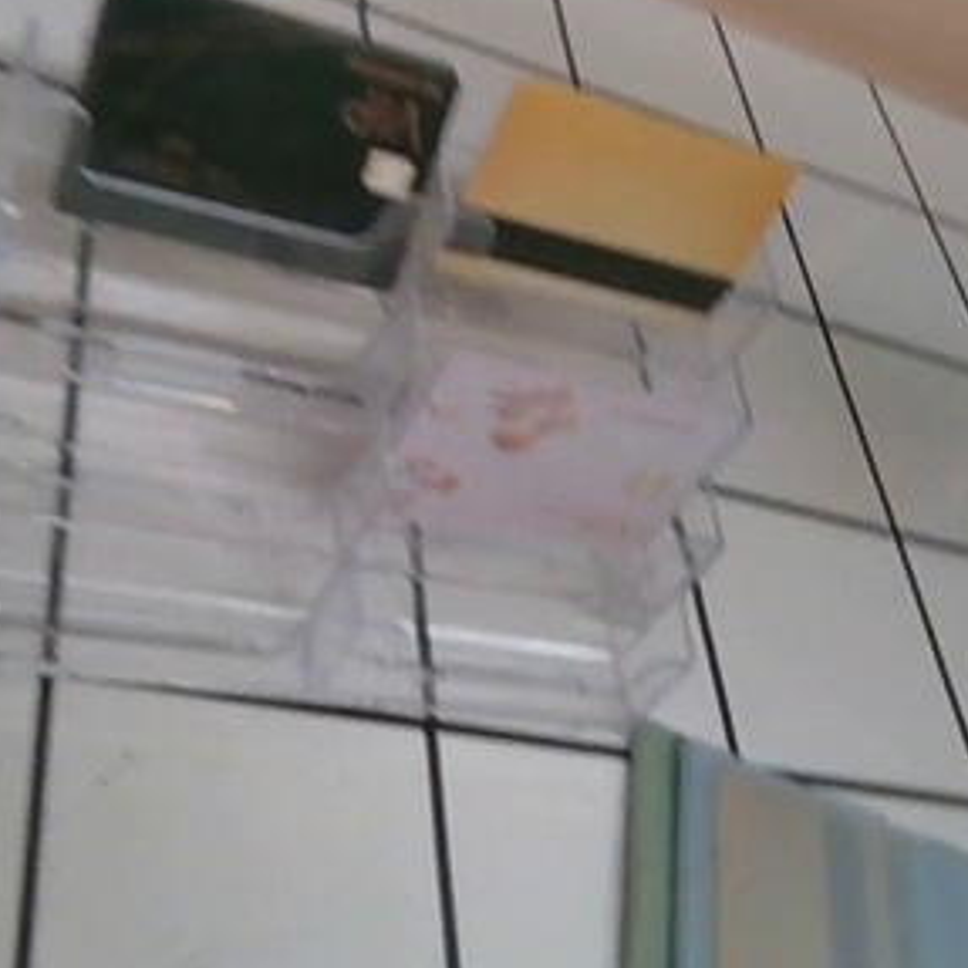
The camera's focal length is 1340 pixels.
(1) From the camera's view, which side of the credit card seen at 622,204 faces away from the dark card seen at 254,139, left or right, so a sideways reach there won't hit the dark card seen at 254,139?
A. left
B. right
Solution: B. right
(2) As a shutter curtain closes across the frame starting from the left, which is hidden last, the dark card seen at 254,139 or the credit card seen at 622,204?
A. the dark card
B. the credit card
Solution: B. the credit card
